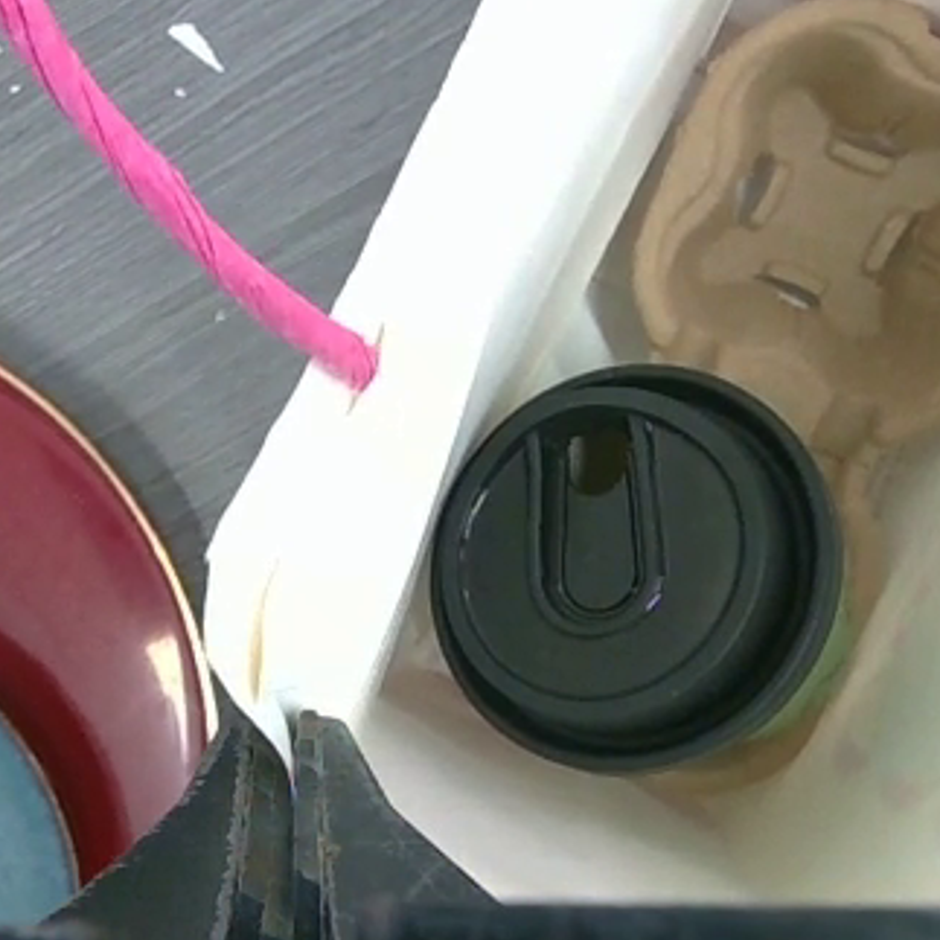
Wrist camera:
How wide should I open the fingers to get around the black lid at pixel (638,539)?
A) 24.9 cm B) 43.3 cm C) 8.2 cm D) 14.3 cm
C
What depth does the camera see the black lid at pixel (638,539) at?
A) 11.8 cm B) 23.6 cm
B
